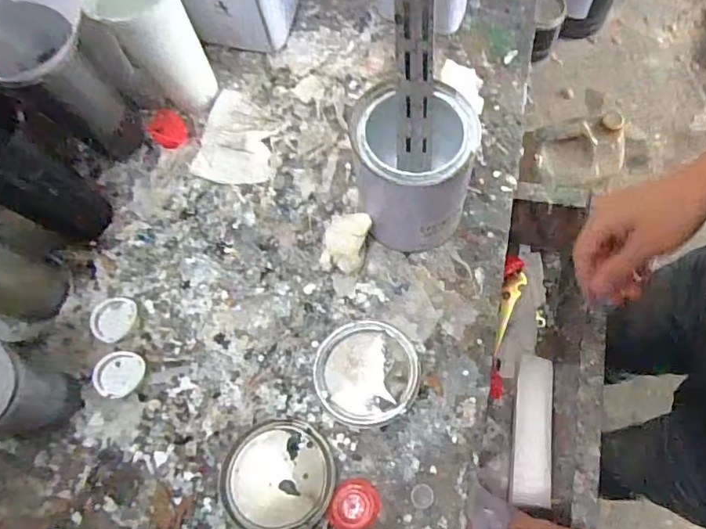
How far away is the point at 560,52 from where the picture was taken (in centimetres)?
161.2

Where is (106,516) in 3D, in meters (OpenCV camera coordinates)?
(-0.210, 0.222, 0.482)

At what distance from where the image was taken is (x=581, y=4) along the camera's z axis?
1526 mm

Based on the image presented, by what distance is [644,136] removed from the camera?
1.48 metres

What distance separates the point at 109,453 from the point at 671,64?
1.83m

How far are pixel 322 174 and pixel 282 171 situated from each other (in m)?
0.04

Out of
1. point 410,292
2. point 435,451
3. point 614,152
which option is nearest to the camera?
point 435,451

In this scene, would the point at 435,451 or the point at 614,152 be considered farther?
the point at 614,152

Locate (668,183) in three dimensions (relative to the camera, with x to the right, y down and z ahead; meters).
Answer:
(0.245, -0.063, 0.373)

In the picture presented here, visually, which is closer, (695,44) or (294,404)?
(294,404)

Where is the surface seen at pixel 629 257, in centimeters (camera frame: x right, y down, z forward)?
(22.8, -0.6, 39.7)

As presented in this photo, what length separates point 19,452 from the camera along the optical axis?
0.52 meters

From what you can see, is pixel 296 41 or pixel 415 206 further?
pixel 296 41

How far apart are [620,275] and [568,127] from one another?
0.80 meters

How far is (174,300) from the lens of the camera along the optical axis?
1.792ft

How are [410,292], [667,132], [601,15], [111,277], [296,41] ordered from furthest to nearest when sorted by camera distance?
1. [601,15]
2. [667,132]
3. [296,41]
4. [111,277]
5. [410,292]

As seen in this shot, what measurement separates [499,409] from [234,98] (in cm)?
50.6

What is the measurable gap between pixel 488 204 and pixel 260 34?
332 millimetres

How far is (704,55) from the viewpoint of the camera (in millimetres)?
1561

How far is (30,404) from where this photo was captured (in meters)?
0.52

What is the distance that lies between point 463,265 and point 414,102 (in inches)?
6.51

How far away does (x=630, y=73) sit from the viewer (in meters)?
1.57

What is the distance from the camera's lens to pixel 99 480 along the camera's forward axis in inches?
19.48
